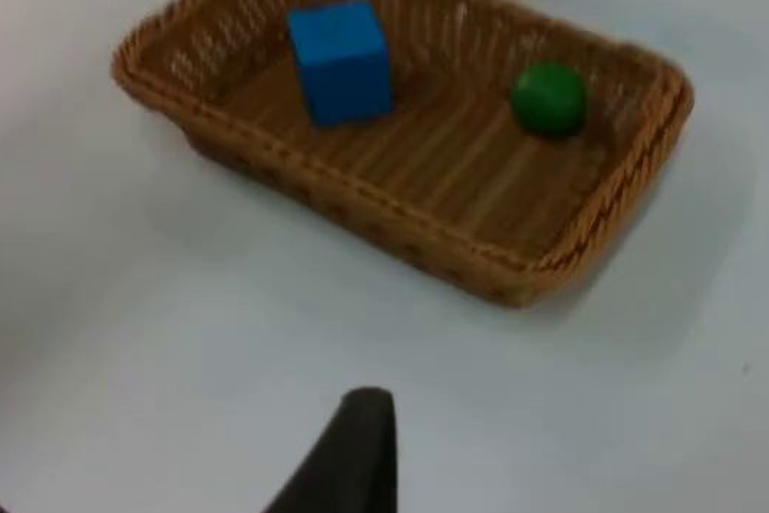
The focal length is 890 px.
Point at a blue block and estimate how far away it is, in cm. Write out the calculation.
Position in the image: (343, 65)
Edges: (331, 5), (353, 118)
Span in pixels = sqrt((353 - 331)**2 + (118 - 5)**2) = 115 px
Real span ~ 6.7 cm
Distance = focal length * real span / span in pixels = 890 * 6.7 / 115 = 51.9 cm
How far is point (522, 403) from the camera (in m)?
0.427
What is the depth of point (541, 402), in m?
0.427
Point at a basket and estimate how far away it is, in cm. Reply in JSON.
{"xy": [497, 208], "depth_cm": 49.0}
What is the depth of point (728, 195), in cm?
51.5
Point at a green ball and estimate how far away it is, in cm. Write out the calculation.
Position in the image: (548, 94)
Edges: (511, 99), (586, 99)
Span in pixels = 586 - 511 = 75 px
Real span ~ 4.3 cm
Distance = focal length * real span / span in pixels = 890 * 4.3 / 75 = 51.0 cm
